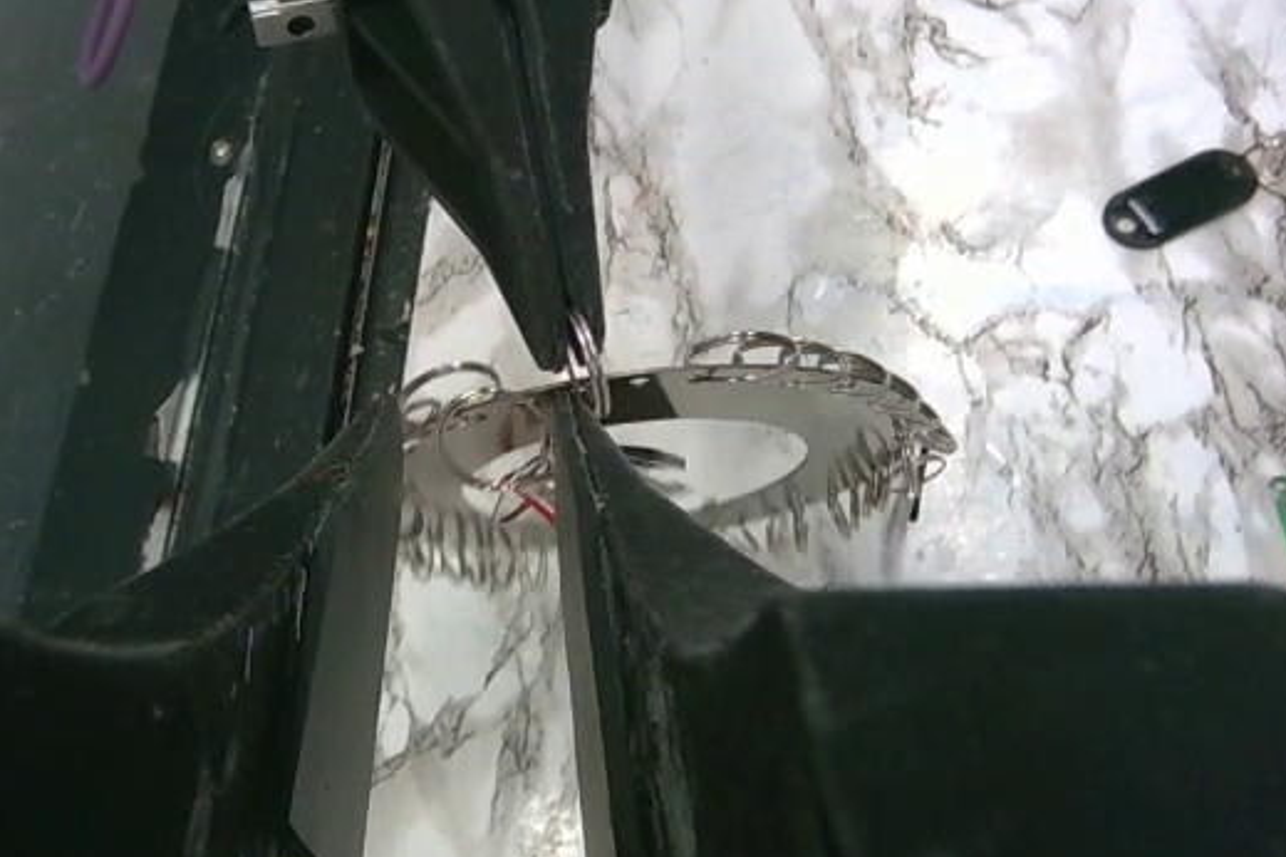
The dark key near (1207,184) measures 2.1 cm across.
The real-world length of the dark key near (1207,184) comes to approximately 5.0 cm.
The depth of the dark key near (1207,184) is 32.0 cm.
